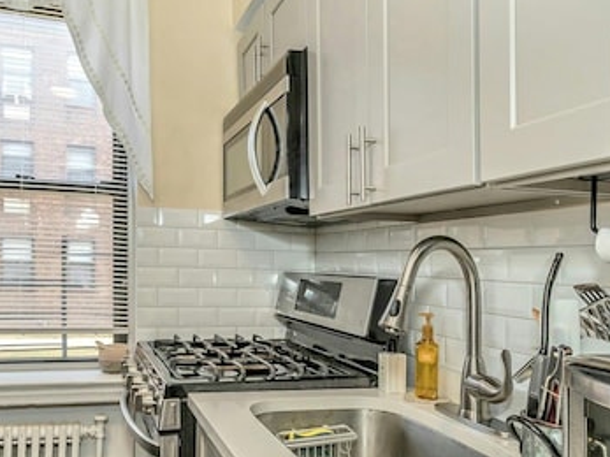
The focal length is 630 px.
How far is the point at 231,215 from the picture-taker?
2.53 metres

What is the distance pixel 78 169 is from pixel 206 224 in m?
0.59

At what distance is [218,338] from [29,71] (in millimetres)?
1353

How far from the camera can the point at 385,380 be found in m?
1.75

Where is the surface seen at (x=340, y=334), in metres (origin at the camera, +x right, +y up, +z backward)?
(0.12, -0.36, -2.12)

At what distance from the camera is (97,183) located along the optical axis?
2.67m

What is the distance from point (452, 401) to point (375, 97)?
0.81m

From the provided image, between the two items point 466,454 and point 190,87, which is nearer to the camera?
point 466,454

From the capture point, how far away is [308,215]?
6.46ft

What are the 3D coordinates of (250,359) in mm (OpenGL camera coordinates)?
(-180, -432, -2035)

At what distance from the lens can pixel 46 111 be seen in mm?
2610

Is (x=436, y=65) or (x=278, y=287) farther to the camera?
(x=278, y=287)

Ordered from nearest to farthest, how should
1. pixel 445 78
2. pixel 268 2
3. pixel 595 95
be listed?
1. pixel 595 95
2. pixel 445 78
3. pixel 268 2

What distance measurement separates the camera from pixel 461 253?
59.8 inches

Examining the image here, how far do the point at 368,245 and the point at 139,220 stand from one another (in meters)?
0.97

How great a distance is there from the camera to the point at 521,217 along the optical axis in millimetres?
1470

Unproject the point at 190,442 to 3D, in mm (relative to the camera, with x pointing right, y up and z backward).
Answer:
(-296, -553, -1580)

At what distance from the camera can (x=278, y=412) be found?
1552mm

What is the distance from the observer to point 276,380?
1.74 m

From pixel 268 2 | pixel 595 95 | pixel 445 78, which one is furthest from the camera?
pixel 268 2

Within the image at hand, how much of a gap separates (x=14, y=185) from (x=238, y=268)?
98 cm

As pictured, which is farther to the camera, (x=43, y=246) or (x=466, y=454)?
(x=43, y=246)

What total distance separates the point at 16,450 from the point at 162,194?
1.17m
